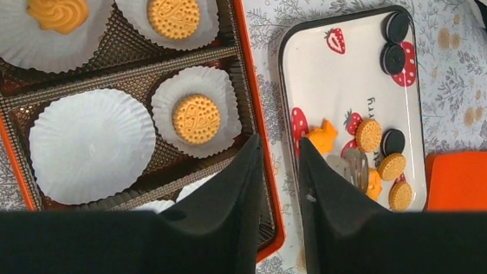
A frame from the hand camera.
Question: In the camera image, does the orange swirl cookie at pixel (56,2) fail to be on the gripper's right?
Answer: yes

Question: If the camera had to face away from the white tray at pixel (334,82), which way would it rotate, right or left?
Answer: left

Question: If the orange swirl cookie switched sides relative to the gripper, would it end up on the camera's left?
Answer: no

